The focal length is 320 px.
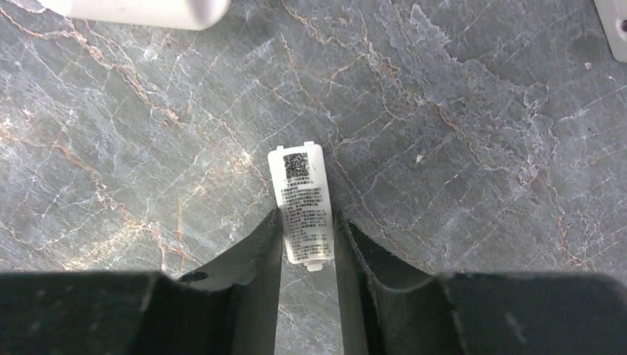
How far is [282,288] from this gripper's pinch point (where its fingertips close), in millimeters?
49

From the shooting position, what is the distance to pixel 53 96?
0.130 m

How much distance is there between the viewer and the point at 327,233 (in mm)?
144

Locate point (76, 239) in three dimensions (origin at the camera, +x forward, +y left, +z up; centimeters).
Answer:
(15.6, 11.6, -3.0)

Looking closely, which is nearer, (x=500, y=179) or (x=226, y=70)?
(x=226, y=70)

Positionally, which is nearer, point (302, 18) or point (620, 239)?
point (302, 18)

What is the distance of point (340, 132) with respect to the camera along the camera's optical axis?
0.453 ft

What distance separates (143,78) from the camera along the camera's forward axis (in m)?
0.128

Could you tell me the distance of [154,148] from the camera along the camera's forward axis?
0.139 m

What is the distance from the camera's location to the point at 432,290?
0.036 m

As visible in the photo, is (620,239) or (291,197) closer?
(291,197)

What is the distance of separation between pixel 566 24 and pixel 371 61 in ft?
0.251

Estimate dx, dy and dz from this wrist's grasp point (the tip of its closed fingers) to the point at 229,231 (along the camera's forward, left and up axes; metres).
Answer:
(0.006, 0.039, -0.009)

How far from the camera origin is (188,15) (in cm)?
8.3

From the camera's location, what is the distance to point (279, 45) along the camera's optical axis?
0.124 m

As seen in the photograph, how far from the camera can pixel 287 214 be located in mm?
142

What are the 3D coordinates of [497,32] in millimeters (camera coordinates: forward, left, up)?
(124, -73, 57)

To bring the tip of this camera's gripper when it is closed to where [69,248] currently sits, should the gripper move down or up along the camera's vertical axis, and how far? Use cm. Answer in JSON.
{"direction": "down", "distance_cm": 1.8}

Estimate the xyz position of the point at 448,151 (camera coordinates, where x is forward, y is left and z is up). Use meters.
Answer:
(0.142, -0.061, 0.012)

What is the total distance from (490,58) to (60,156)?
0.614 feet

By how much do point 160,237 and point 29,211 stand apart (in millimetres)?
61

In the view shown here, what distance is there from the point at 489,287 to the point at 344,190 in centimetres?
11.5

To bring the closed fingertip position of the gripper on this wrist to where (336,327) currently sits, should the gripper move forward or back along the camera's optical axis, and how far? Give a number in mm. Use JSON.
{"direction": "forward", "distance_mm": 32}

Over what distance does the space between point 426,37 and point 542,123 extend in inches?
2.58
